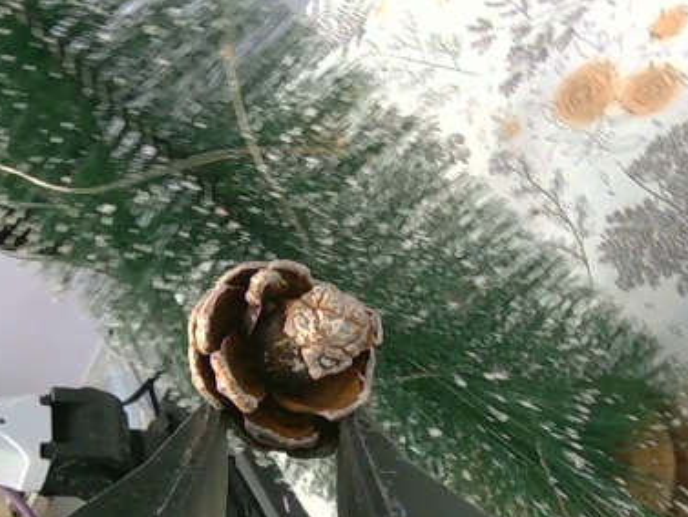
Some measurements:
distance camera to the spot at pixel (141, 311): 7.0 inches
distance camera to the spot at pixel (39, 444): 20.2 inches
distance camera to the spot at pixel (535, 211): 17.5 inches
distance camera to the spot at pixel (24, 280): 31.7 inches
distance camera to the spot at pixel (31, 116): 6.1 inches
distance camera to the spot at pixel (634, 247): 15.3 inches
